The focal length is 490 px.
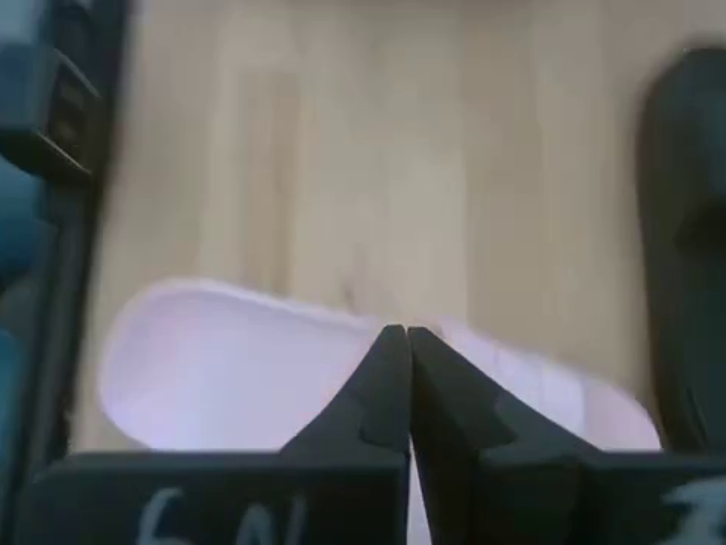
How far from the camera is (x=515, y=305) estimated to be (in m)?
0.26

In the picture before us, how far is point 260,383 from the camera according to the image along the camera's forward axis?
212 millimetres

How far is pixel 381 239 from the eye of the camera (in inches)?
10.22

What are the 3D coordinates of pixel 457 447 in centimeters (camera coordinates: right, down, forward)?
(1.4, 2.5, 7.1)

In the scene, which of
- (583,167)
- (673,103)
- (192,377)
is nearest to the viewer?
(192,377)

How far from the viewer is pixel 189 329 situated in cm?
21.3

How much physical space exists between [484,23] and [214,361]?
245 mm

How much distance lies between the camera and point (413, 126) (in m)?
0.27

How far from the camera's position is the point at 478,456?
0.210ft

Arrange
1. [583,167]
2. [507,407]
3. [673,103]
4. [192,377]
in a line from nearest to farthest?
[507,407], [192,377], [673,103], [583,167]

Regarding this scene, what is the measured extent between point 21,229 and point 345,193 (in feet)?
0.54

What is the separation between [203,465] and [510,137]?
277 millimetres

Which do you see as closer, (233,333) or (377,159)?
(233,333)

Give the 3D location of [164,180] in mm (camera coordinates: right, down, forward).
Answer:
(-103, -48, 256)

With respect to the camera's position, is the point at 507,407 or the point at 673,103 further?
the point at 673,103

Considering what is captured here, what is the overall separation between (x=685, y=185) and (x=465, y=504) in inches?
9.18

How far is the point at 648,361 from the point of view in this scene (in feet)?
0.85

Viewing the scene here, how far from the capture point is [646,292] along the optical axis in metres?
0.27

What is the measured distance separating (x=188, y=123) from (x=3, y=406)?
16.4 cm

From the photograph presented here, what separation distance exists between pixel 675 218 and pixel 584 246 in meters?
0.04

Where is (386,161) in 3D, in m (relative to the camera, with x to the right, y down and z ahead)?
(0.013, -0.061, 0.269)

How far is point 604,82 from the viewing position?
0.956ft

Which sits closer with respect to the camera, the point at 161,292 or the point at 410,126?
the point at 161,292
